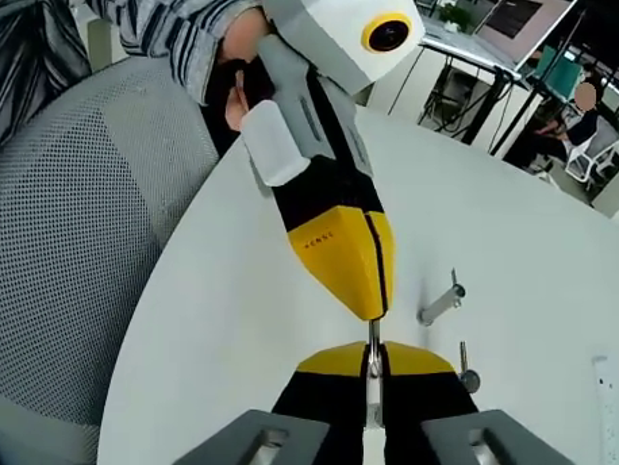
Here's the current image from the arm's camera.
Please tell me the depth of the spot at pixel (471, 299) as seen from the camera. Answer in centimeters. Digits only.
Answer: 27.5
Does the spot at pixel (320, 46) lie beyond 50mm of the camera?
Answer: yes
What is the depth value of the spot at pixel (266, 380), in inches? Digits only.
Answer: 8.0
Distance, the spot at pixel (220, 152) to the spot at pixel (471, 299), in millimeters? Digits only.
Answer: 354
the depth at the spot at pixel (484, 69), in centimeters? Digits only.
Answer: 42.8
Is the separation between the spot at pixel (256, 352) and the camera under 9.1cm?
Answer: no
